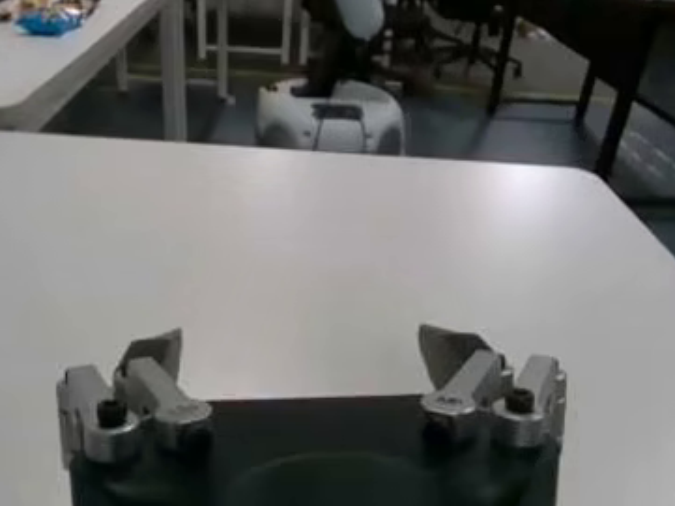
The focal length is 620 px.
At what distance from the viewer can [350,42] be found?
2.33m

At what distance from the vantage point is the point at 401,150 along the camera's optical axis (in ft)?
8.03

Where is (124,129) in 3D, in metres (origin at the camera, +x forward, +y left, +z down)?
(2.717, 0.949, -0.548)

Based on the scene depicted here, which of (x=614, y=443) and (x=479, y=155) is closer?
(x=614, y=443)

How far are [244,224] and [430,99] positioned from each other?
308.5 centimetres

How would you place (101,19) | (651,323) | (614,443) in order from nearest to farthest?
(614,443) < (651,323) < (101,19)

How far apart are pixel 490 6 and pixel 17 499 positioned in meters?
3.85

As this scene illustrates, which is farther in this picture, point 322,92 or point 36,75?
point 322,92

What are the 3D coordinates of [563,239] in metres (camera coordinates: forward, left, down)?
(0.513, -0.185, -0.011)

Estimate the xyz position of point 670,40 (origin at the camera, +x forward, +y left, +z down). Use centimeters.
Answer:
(232.0, -123.3, -79.0)

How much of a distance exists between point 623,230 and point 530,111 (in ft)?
9.96

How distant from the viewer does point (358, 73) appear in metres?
2.74

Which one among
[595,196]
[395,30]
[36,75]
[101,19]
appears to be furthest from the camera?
[395,30]

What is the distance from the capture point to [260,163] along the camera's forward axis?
584mm

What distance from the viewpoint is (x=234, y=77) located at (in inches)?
136.77

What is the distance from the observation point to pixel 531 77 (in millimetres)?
3812

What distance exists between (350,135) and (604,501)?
6.651 feet

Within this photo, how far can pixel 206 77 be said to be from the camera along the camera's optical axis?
11.305 feet

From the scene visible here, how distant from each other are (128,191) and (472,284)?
0.29m

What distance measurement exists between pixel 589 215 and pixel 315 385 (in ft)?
1.08

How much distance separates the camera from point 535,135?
3039 mm

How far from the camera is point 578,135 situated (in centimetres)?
308.0

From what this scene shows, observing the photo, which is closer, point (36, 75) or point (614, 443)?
point (614, 443)
